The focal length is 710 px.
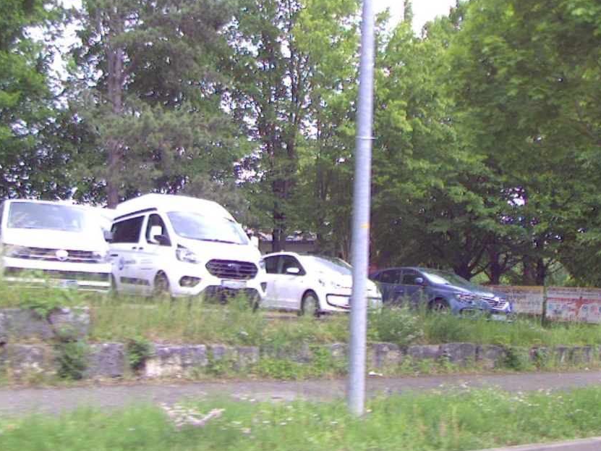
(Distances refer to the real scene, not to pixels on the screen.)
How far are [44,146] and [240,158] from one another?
29.5 ft

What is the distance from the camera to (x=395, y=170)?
32698 mm

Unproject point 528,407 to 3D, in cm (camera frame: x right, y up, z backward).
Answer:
(257, -200, -825)

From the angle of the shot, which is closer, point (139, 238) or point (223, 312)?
point (223, 312)

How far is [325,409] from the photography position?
7.62 metres

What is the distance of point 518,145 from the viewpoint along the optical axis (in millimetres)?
13479

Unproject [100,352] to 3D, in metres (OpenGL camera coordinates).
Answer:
(-2.85, -1.73, -9.83)

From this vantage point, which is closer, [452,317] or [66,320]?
[66,320]

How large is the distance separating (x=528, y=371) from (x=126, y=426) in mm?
9284

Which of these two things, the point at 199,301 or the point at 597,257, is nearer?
the point at 199,301

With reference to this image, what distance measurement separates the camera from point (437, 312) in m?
14.3

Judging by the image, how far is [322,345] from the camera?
38.9ft

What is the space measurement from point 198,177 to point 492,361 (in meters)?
14.8

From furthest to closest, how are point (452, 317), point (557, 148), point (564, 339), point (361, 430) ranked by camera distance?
point (564, 339), point (452, 317), point (557, 148), point (361, 430)

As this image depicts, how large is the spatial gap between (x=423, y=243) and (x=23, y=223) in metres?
35.5

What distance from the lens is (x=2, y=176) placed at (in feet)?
99.8

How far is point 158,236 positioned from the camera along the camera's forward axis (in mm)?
13132

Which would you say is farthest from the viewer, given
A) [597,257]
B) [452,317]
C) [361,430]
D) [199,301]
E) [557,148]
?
[597,257]

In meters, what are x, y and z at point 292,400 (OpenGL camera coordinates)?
(-0.09, -1.85, -7.73)

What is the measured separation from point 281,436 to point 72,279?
5.80 meters

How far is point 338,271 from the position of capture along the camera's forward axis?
14.7 metres

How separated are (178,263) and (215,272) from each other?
25.6 inches

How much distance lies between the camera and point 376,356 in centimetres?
1272
